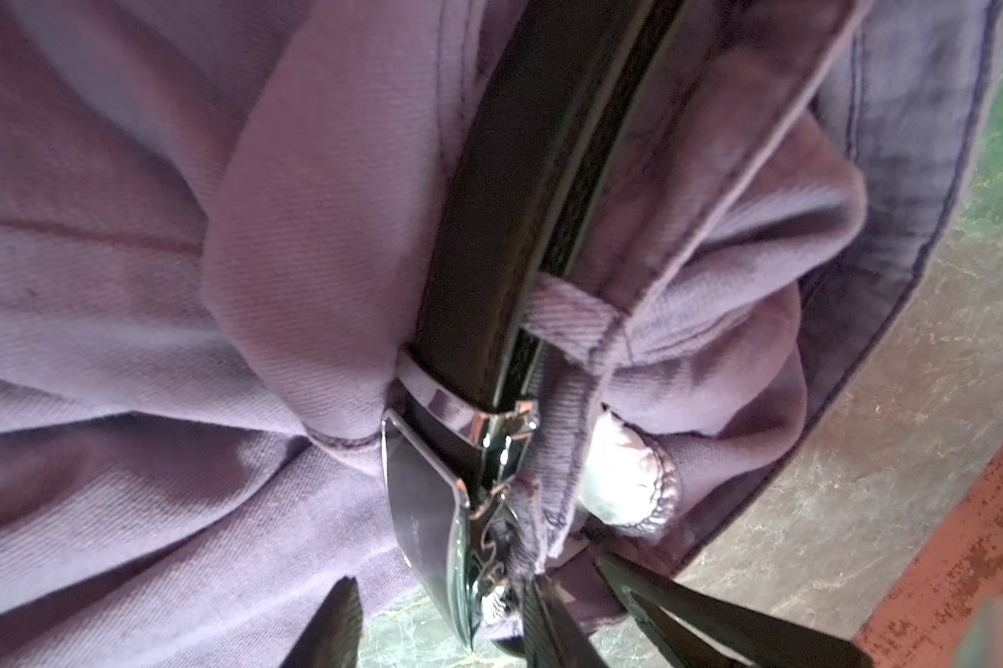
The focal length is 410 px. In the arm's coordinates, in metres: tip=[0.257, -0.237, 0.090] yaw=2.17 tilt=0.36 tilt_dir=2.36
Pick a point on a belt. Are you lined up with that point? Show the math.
Belt: pixel (565, 87)
Where the gripper would land: (391, 470)
Offset right in the picture ≈ 0.026 m
Offset up in the picture ≈ 0.098 m
Picture right, in the arm's axes = (cos(yaw), sin(yaw)) = (cos(2.17), sin(2.17)) = (-0.564, 0.826)
Picture up, in the arm's axes = (-sin(yaw), cos(yaw)) = (-0.826, -0.564)
Move = offset right × picture right + offset up × picture up = 0.026 × (-0.564, 0.826) + 0.098 × (-0.826, -0.564) = (-0.096, -0.034) m
New position = tip + move = (0.257, -0.237) + (-0.096, -0.034) = (0.161, -0.271) m
Distance to move = √((-0.096)² + (-0.034)²) = 0.102 m
Lined up (within 0.02 m)? 0.102 ≥ 0.02, so no
